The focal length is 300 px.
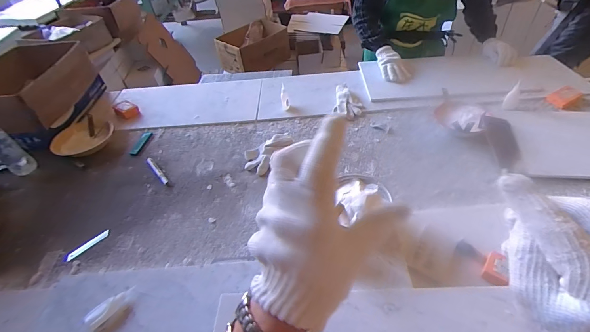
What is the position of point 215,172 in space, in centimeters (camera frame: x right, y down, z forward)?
(-24.0, 2.0, 93.1)

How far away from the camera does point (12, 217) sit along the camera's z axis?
2.847 ft

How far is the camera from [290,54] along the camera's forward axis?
208.1cm

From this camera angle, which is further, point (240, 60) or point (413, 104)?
point (240, 60)

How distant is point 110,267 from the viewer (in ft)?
2.414

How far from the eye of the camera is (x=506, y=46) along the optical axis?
1.180 m

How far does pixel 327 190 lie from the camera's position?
22.2cm

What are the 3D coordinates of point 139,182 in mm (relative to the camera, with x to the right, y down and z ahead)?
(-479, 51, 958)

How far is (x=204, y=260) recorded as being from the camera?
715 millimetres

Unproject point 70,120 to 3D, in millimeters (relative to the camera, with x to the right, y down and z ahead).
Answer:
(-825, -166, 1155)

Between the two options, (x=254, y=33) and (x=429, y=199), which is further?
(x=254, y=33)

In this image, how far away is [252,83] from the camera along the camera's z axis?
1.267 m

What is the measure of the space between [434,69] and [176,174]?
1055 mm

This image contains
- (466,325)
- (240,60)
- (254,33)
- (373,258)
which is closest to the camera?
(466,325)

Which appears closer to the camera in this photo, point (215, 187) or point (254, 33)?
point (215, 187)

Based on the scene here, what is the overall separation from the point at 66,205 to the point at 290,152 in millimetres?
931

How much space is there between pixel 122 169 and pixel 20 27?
195.8 cm

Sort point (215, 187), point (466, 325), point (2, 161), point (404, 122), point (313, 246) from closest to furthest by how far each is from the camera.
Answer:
point (313, 246), point (466, 325), point (215, 187), point (404, 122), point (2, 161)

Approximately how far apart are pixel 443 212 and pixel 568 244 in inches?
23.08

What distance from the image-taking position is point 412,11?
1.187m

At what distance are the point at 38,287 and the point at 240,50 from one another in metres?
1.481

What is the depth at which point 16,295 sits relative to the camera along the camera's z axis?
713mm

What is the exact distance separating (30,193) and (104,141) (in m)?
0.252
